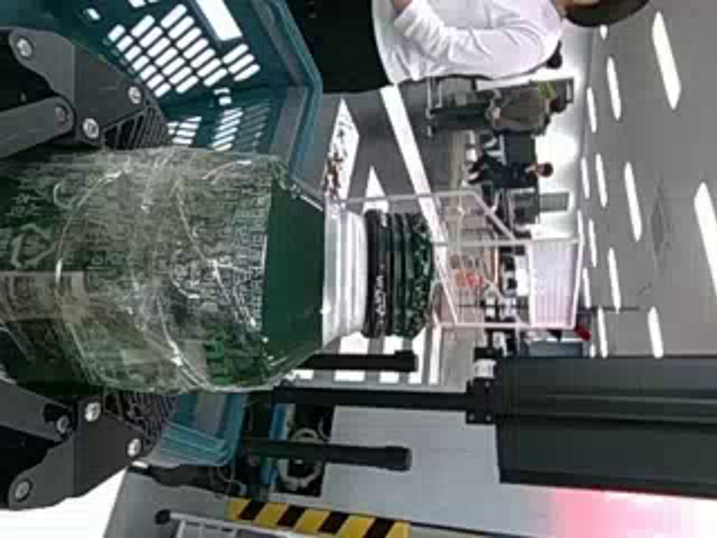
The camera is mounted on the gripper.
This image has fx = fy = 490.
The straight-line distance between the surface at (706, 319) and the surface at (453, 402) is 13.5 ft.
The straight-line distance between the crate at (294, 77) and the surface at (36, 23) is 0.9 ft.
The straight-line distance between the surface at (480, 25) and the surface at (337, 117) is 7.4 ft.
